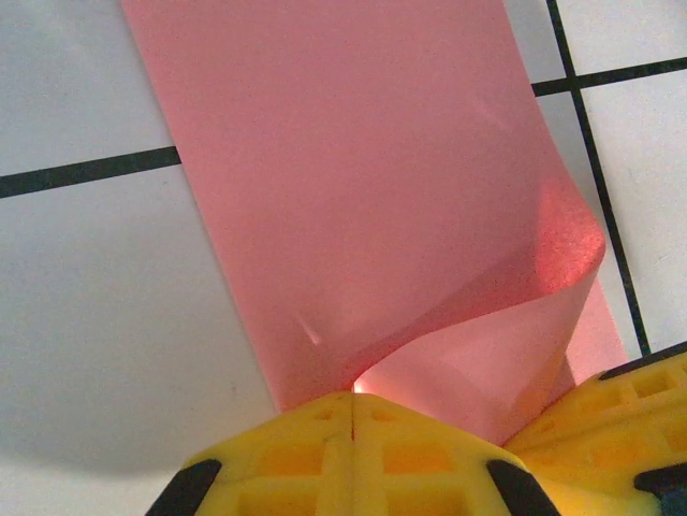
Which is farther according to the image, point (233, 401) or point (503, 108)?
point (503, 108)

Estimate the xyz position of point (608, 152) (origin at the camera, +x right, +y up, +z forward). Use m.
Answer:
(0.081, 0.033, 0.128)

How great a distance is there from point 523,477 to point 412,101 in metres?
0.086

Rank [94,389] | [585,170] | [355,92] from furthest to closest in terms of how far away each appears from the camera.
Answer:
[585,170]
[355,92]
[94,389]

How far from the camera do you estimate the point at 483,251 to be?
0.112 meters

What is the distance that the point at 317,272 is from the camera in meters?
0.097

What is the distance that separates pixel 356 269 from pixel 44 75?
0.075m

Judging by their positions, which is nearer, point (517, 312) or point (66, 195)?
point (66, 195)

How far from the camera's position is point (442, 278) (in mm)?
107

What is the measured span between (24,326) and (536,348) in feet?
0.388

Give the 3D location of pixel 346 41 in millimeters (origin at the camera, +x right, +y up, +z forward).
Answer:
(1, 53, 103)

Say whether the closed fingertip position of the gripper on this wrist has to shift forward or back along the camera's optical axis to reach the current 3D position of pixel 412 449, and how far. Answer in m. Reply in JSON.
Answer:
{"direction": "back", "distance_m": 0.022}

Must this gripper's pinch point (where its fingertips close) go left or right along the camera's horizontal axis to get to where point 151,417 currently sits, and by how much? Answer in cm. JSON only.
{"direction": "left", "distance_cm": 3.9}

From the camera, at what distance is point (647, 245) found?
131mm

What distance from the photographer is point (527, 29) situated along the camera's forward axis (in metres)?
0.121

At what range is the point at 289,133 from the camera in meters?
0.097

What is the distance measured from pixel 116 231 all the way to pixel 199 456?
0.046m

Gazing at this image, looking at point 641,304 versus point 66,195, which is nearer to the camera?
point 66,195

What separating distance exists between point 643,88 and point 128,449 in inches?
6.89

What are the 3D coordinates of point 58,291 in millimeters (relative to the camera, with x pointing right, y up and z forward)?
(-54, -6, 80)

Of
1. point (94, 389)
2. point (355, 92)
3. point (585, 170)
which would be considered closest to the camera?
point (94, 389)

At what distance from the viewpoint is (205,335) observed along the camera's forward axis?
8.8 cm

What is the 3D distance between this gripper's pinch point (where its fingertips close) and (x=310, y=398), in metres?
0.009

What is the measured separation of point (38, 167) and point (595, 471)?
123 millimetres

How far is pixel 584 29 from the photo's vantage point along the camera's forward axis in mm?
129

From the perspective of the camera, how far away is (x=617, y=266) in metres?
0.126

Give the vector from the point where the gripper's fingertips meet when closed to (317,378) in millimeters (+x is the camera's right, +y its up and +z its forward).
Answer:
(-7, 8, 1)
